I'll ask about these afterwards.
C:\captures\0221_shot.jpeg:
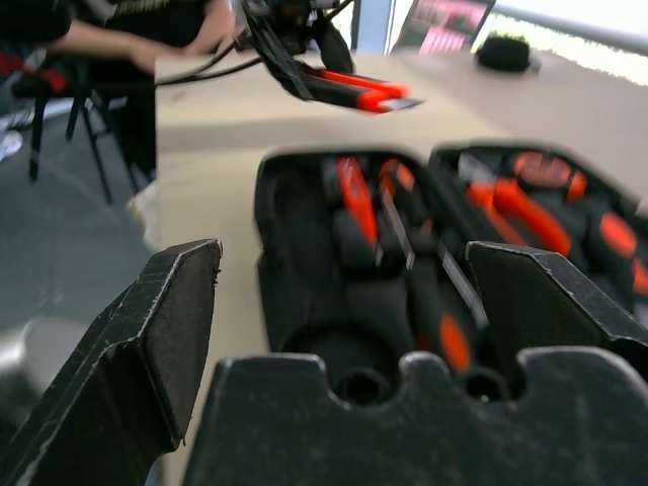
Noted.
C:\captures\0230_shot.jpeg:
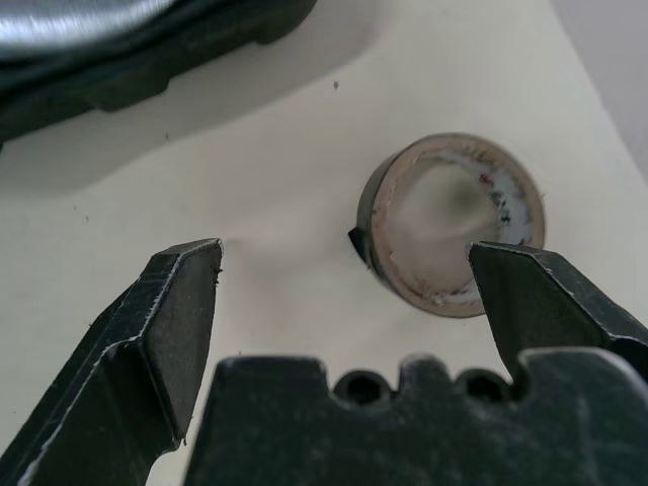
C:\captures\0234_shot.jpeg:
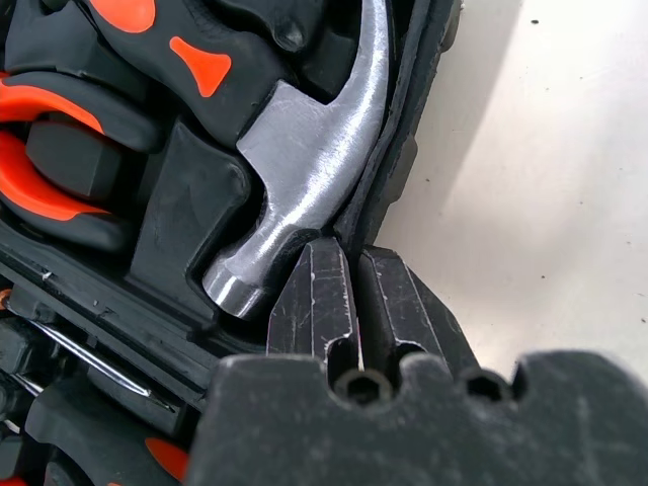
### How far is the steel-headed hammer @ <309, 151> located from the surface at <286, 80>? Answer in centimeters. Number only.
2.2

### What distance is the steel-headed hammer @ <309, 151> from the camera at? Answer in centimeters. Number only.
10.4

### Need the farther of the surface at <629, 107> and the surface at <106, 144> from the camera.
surface at <106, 144>

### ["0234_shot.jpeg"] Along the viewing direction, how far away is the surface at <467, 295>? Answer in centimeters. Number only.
11.6

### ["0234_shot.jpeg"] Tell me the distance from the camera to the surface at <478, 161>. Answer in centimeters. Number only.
11.6

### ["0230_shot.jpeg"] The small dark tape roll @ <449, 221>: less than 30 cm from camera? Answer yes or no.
Yes.

